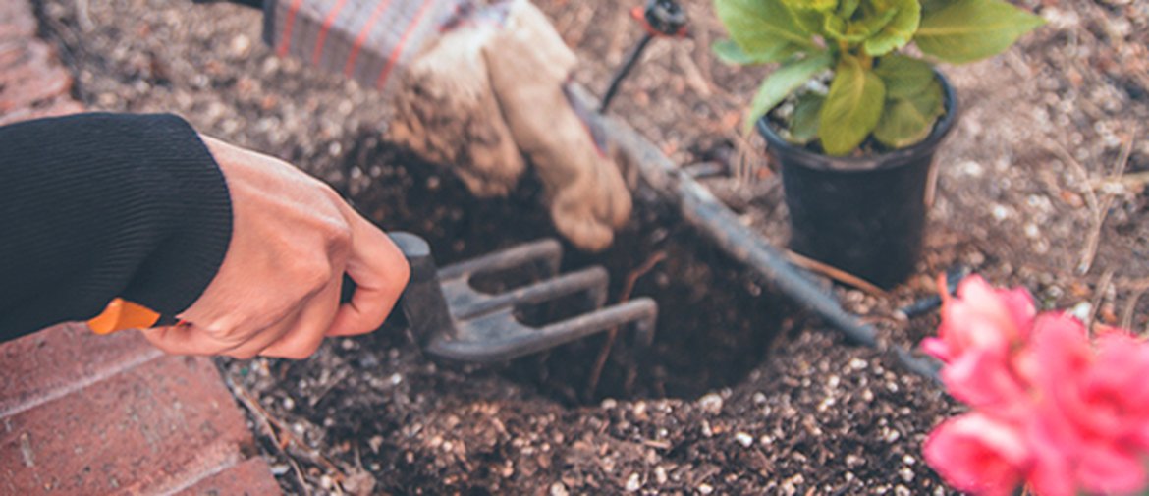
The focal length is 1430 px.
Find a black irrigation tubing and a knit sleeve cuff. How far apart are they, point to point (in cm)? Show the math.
Black irrigation tubing: at (743, 242), depth ≈ 95.8 cm
Knit sleeve cuff: at (187, 223), depth ≈ 62.4 cm
Gap in the image plane ≈ 28.2 cm
Depth gap = 95.8 − 62.4 = 33.4 cm
Distance = √(gap in the image plane² + depth gap²) = √(28.2² + 33.4²) = 43.7 cm
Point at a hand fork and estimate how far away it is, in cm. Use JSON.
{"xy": [501, 312], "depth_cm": 86.5}
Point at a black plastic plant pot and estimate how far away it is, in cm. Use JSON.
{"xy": [860, 201], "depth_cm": 88.6}
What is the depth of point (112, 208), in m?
0.613
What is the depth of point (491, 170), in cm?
95.5
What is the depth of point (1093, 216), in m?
0.981
